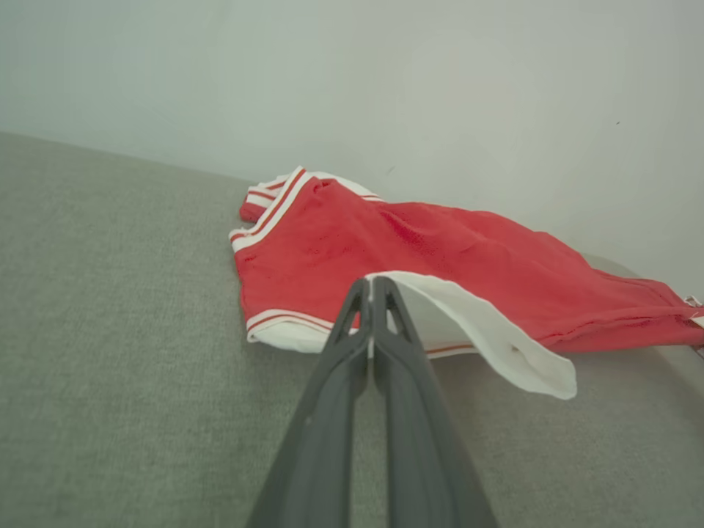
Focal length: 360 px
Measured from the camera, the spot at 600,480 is 0.205 m away.
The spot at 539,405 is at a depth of 0.234 m.
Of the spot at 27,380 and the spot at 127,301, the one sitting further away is the spot at 127,301.
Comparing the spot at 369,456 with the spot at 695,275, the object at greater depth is the spot at 695,275.
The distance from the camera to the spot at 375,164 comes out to 0.564 m.
